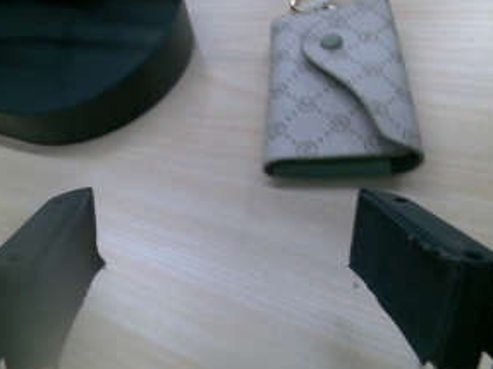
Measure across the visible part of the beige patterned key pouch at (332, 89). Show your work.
True size ~ 6.0 cm
Endpoints: (270, 101), (405, 77)
Apparent size = sqrt((405 - 270)**2 + (101 - 77)**2) = 137 px
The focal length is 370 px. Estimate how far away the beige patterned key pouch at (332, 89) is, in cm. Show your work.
Depth = focal length * true size / apparent size = 370 * 6.0 / 137 = 16.2 cm
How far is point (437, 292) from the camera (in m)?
0.068
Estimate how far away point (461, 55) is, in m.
0.191
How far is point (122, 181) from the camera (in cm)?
20.3
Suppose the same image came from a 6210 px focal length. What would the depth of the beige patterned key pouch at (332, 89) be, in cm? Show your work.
Depth = focal length * true size / apparent size = 6210 * 6.0 / 137 = 272.0 cm
